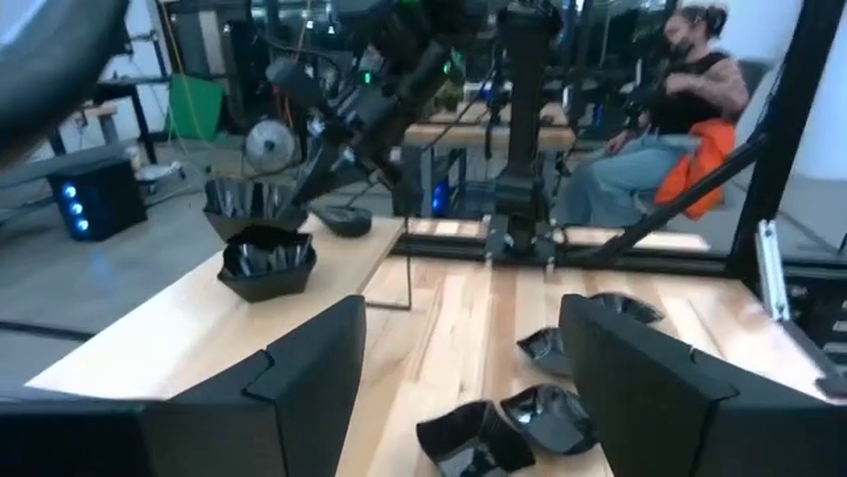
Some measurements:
- Is the gripper going to be short of the glossy black dish @ (269, 253) even after moving 0.78 meters in the direction it points? True or false?
- False
- For alignment with the glossy black dish @ (269, 253), is a left correction of the hand required? True or false?
- True
